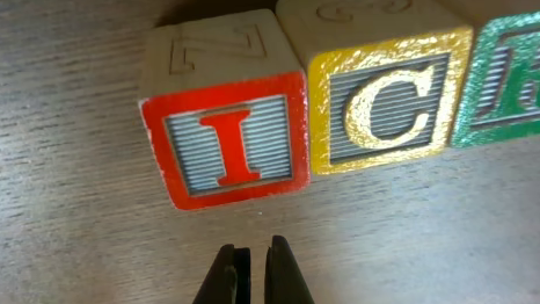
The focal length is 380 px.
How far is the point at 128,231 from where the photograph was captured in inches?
5.15

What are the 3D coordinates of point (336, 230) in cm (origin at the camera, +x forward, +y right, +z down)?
(15.0, 2.5, 3.0)

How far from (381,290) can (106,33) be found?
0.168 meters

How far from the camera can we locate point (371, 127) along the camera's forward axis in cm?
7.7

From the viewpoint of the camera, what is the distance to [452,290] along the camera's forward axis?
0.201 metres

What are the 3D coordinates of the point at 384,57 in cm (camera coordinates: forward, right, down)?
(6.7, 2.0, -1.7)

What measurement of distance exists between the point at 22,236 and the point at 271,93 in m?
0.109

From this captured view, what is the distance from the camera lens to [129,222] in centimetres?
12.8

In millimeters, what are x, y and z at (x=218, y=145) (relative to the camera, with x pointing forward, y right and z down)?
(73, -10, -1)

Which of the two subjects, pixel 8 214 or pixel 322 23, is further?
pixel 8 214

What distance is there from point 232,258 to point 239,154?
0.085 ft

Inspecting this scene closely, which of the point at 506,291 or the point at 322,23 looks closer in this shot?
the point at 322,23

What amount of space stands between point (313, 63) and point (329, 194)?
0.077 m

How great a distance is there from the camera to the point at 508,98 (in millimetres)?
77

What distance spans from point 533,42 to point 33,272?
0.542 feet

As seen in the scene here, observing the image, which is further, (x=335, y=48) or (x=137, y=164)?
(x=137, y=164)

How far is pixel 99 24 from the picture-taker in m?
0.082

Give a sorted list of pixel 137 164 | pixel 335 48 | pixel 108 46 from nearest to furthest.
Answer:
pixel 335 48 < pixel 108 46 < pixel 137 164

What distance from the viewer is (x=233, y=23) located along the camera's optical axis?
8.1cm

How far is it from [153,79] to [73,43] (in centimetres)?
3.2

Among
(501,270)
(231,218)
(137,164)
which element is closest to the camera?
(137,164)

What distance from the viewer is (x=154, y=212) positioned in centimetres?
12.7

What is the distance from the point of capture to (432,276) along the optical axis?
18.8cm
